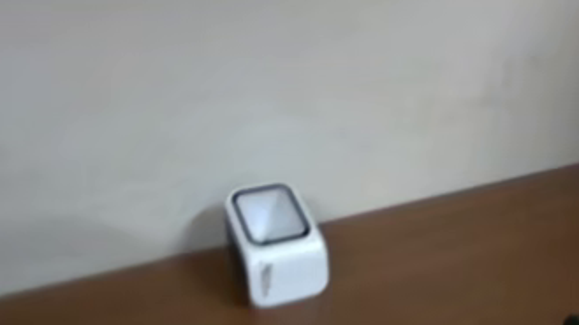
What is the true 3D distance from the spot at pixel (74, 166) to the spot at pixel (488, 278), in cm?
48.2 centimeters

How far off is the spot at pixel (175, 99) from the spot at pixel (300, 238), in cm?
20.5 centimeters

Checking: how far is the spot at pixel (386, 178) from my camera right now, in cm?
79.5 centimeters

